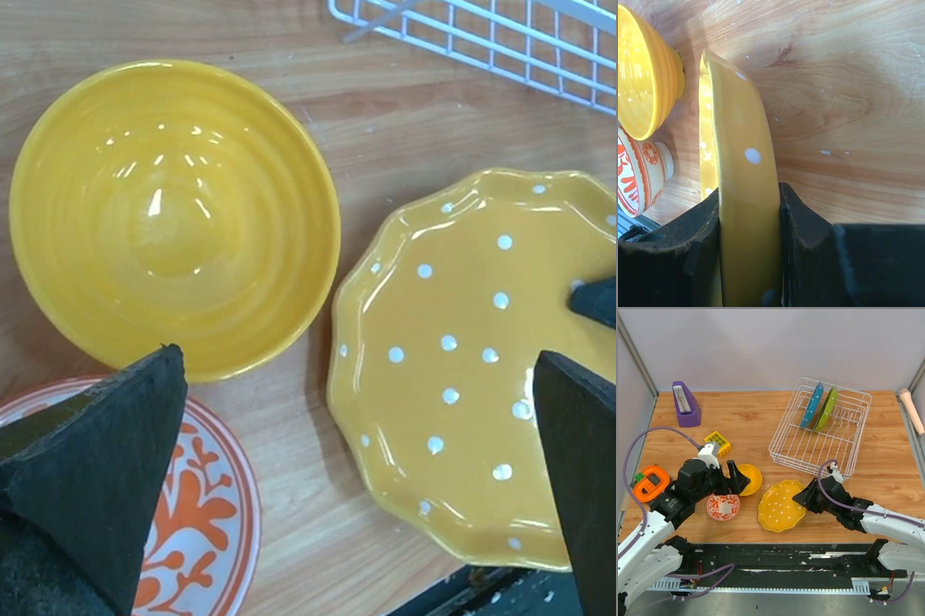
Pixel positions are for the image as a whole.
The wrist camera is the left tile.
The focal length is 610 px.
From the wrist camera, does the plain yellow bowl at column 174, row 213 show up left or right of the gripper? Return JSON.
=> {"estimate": "left"}
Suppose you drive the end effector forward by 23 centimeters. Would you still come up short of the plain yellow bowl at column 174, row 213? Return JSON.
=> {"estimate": false}
